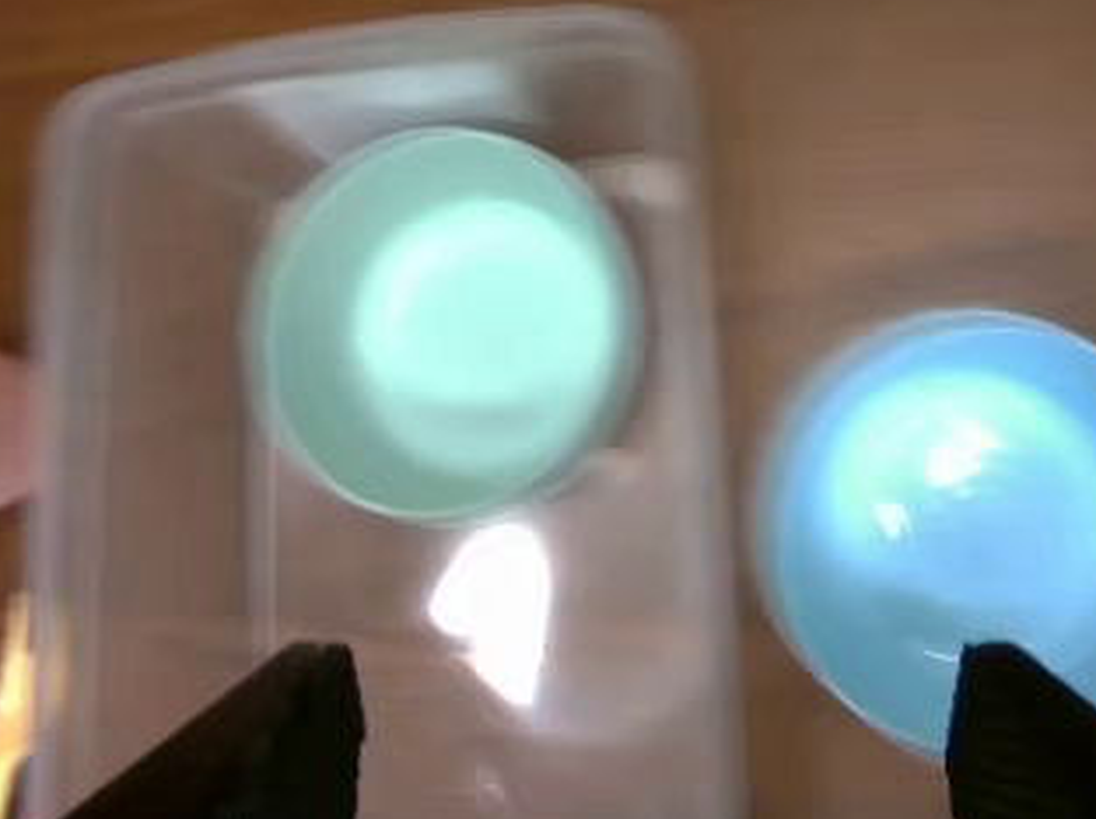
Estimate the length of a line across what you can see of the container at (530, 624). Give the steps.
True size ≈ 20.2 cm
Edges: (44, 476), (720, 463)
Apparent size = √((720 - 44)² + (476 - 463)²) = 676 px
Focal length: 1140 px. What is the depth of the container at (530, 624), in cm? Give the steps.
Distance = focal length × true size / apparent size = 1140 × 20.2 / 676 = 34.1 cm
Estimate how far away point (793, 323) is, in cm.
37.4
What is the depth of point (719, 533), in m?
0.367
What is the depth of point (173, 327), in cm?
37.6
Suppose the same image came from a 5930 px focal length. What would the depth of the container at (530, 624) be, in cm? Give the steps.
Distance = focal length × true size / apparent size = 5930 × 20.2 / 676 = 177.2 cm
